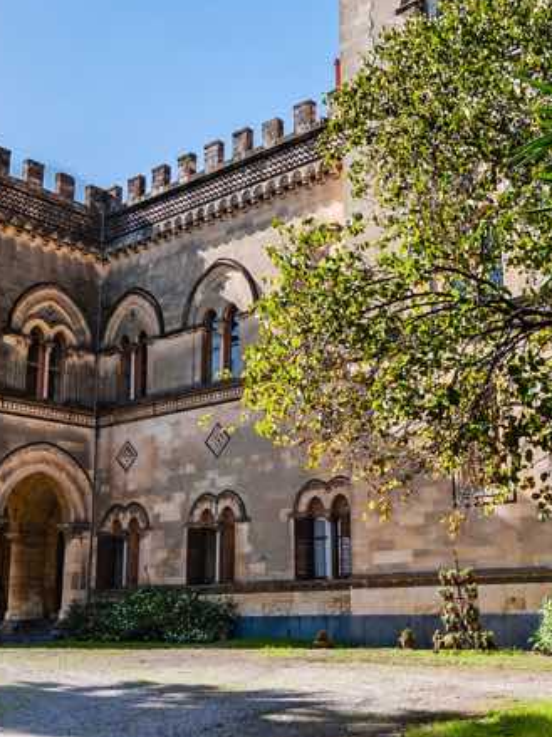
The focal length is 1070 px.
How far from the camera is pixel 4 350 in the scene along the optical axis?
2523cm

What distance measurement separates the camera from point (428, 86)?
11613 mm

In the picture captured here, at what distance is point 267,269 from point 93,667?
9.94 metres

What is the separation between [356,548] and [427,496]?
1.80m

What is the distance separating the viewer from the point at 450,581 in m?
18.5

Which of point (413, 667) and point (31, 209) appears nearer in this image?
point (413, 667)

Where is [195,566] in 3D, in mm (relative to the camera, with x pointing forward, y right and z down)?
(24676, -1808, 4415)

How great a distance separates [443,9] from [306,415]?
4.91 meters

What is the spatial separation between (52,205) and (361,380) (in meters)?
17.8

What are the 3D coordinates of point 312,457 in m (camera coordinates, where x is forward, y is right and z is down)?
(12.31, 0.42, 1.00)

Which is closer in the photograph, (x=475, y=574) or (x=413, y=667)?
(x=413, y=667)

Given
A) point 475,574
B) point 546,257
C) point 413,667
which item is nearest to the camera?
point 546,257

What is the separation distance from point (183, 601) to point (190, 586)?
1.00 metres

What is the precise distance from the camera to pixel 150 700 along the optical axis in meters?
12.6

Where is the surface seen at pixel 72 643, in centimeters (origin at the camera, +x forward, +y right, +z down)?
(2319, -425, 572)

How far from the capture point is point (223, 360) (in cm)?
2499

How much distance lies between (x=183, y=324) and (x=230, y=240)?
2362 mm

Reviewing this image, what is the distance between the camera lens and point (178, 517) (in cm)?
2501

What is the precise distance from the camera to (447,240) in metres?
11.1

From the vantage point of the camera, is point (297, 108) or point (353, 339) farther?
point (297, 108)

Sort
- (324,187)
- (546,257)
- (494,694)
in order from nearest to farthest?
1. (546,257)
2. (494,694)
3. (324,187)

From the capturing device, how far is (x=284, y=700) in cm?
1221

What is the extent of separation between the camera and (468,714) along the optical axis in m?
10.9
